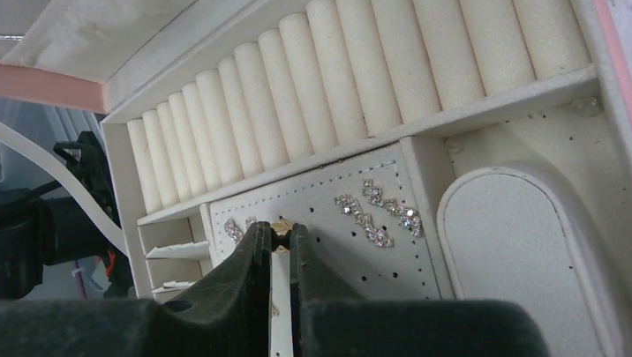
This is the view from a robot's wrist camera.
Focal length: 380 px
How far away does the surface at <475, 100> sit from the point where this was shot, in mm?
Maybe 119 mm.
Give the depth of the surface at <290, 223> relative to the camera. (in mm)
Maybe 155 mm.
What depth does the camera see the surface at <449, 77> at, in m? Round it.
The depth is 0.12 m.
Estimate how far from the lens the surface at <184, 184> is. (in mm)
About 200 mm.
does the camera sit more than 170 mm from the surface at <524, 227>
No.
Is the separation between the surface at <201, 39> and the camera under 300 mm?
Yes.
